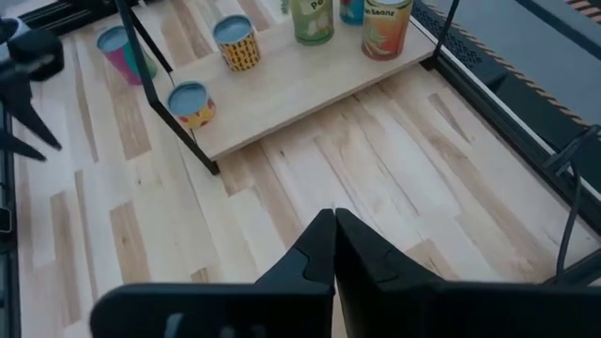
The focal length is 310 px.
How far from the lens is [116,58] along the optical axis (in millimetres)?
522

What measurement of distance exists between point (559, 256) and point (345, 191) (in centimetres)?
26.8

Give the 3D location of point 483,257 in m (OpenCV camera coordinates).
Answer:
(0.226, 0.109, 0.383)

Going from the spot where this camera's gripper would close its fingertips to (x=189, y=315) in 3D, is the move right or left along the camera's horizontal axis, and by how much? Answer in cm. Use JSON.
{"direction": "left", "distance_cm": 2.4}

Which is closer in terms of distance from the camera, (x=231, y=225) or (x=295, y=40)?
(x=231, y=225)

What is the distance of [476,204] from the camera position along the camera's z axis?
1.358ft

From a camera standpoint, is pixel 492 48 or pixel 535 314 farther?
pixel 492 48

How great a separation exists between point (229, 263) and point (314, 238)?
36.7 cm

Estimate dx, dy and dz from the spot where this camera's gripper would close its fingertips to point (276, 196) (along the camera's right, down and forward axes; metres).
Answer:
(-0.051, 0.019, 0.340)

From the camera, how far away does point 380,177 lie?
44.5cm

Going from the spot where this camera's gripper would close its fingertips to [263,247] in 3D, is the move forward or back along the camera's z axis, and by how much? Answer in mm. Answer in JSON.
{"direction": "forward", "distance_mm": 310}

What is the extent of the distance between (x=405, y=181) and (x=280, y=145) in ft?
0.649

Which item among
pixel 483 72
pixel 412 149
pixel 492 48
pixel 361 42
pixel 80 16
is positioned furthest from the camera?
pixel 492 48

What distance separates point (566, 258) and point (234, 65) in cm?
53.5

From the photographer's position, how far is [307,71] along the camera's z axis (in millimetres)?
489

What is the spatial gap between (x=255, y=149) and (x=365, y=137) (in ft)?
0.572

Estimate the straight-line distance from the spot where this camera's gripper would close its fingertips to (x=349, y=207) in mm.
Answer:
328

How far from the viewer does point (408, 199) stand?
42.7 cm

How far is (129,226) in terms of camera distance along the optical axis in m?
0.453

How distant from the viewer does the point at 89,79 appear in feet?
1.968

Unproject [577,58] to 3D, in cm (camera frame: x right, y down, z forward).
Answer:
(139.5, -57.6, 154.3)

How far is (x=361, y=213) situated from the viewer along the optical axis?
0.425 m

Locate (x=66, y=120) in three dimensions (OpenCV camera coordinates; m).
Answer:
(-0.441, -0.094, 0.559)

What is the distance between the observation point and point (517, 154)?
1.440ft

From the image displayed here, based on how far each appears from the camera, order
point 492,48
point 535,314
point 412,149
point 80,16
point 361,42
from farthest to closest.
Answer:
point 492,48 → point 80,16 → point 361,42 → point 412,149 → point 535,314

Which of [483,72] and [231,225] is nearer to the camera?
[231,225]

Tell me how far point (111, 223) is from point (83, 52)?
0.418 metres
